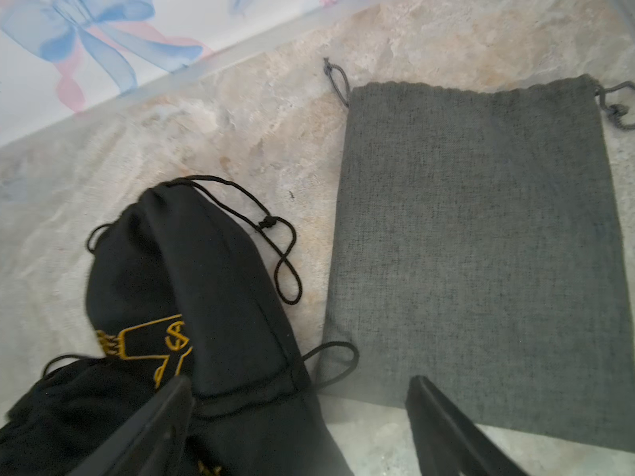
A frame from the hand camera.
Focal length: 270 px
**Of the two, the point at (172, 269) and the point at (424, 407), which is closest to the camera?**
The point at (424, 407)

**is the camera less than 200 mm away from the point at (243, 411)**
Yes

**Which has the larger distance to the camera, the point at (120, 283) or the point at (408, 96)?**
The point at (408, 96)

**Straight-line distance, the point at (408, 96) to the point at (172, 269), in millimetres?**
218 mm

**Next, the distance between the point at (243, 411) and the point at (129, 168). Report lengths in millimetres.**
276 mm

